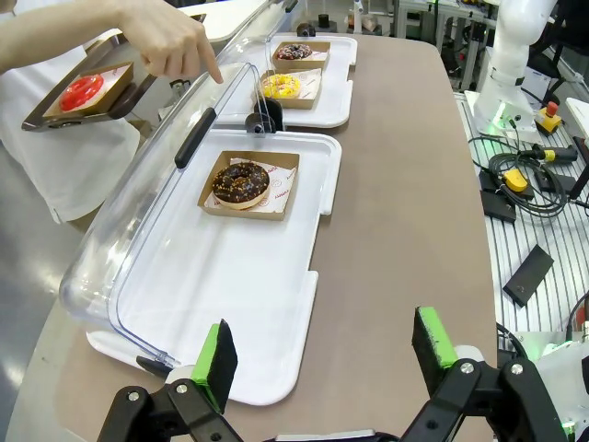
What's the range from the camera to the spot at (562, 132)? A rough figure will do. The spot at (562, 132) sits about 90 cm away.
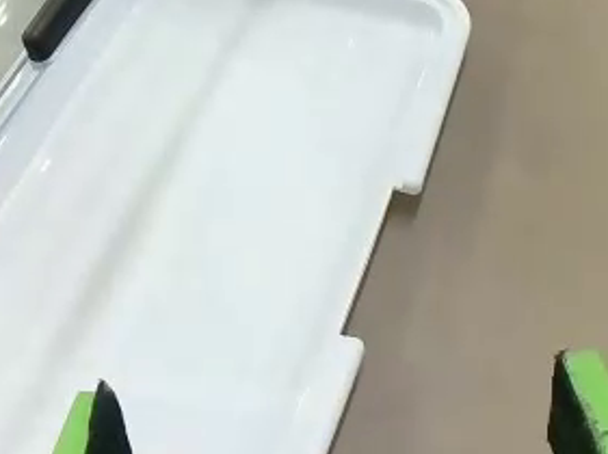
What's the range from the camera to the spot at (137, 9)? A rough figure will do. The spot at (137, 9) sits about 58 cm away.
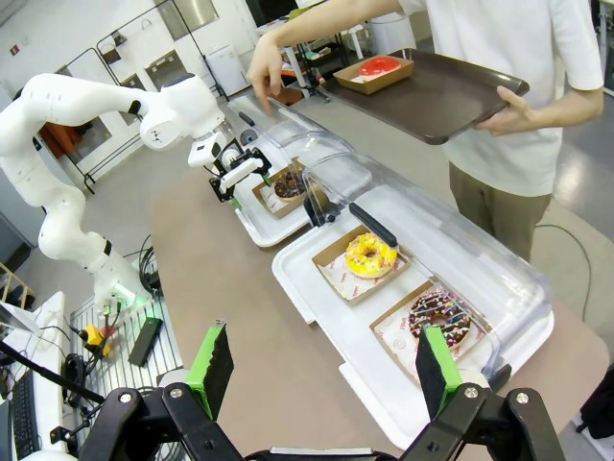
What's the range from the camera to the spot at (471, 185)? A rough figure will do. The spot at (471, 185) sits about 88 cm away.
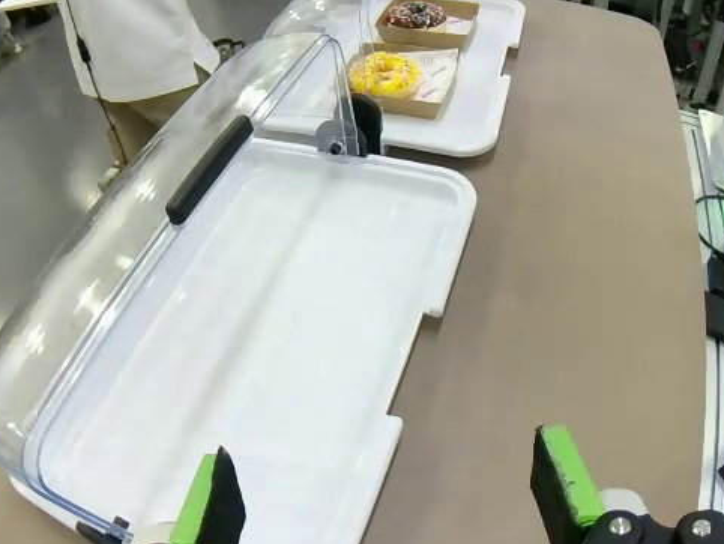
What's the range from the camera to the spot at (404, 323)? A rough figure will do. The spot at (404, 323) sits about 48 cm away.
